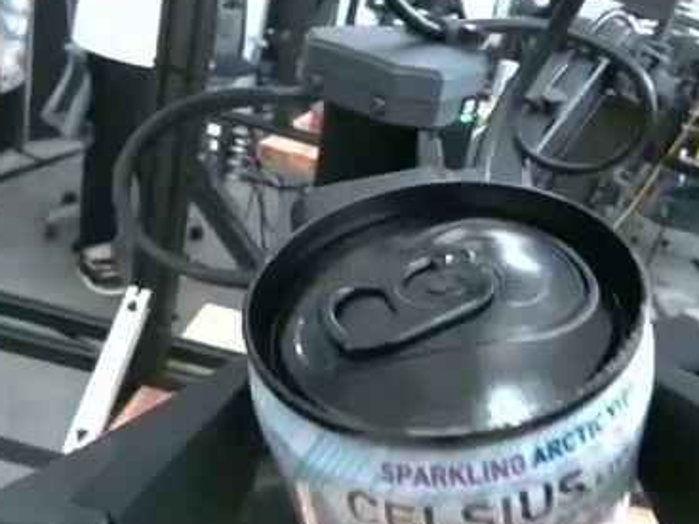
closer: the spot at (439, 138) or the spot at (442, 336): spot at (442, 336)
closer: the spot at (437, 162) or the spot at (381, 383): spot at (381, 383)
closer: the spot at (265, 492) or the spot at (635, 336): spot at (635, 336)
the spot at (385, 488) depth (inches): 2.8
